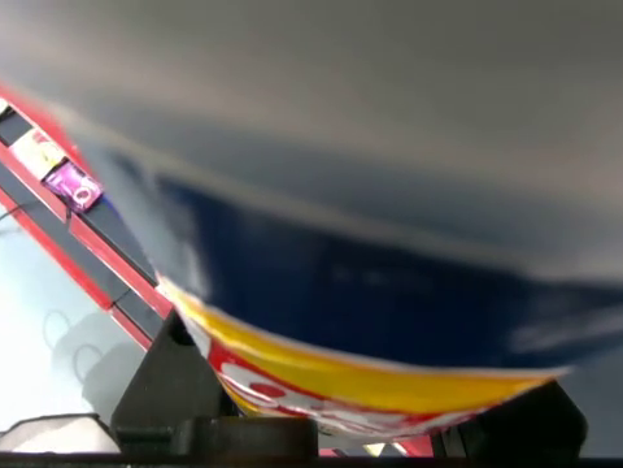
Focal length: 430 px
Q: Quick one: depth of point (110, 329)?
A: 111.6 cm
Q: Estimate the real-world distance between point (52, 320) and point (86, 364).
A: 16.3 cm
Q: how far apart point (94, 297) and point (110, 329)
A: 9.8 cm
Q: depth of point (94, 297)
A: 110.9 cm
